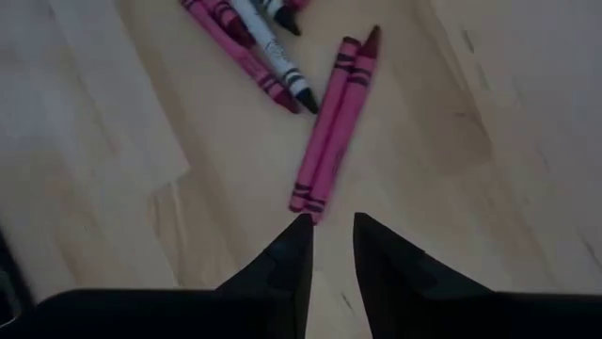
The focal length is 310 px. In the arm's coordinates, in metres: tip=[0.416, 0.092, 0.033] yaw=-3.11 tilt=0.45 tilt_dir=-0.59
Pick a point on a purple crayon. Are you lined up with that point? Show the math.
Purple crayon: at (358, 80)
Going straight down, the gripper lands at: (355, 202)
Gap right in the image ≈ 0.002 m
Gap up in the image ≈ 0.054 m
Image right, in the arm's axes = (cos(yaw), sin(yaw)) = (cos(-3.11), sin(-3.11)) = (-1.000, -0.032)
Image up, in the arm's axes = (-sin(yaw), cos(yaw)) = (0.032, -1.000)
Move = gap right × image right + gap up × image up = 0.002 × (-1.000, -0.032) + 0.054 × (0.032, -1.000) = (0.000, -0.054) m
Target = tip + move = (0.416, 0.092) + (0.000, -0.054) = (0.416, 0.038) m
Distance to move = √(0.000² + (-0.054)²) = 0.054 m
Lined up (within 0.02 m)? 0.054 ≥ 0.02, so no
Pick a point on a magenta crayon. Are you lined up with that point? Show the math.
Magenta crayon: at (350, 45)
Going straight down, the gripper lands at: (355, 202)
Gap right in the image ≈ -0.002 m
Gap up in the image ≈ 0.069 m
Image right, in the arm's axes = (cos(yaw), sin(yaw)) = (cos(-3.11), sin(-3.11)) = (-1.000, -0.032)
Image up, in the arm's axes = (-sin(yaw), cos(yaw)) = (0.032, -1.000)
Move = gap right × image right + gap up × image up = -0.002 × (-1.000, -0.032) + 0.069 × (0.032, -1.000) = (0.004, -0.069) m
Target = tip + move = (0.416, 0.092) + (0.004, -0.069) = (0.420, 0.023) m
Distance to move = √(0.004² + (-0.069)²) = 0.069 m
Lined up (within 0.02 m)? 0.069 ≥ 0.02, so no
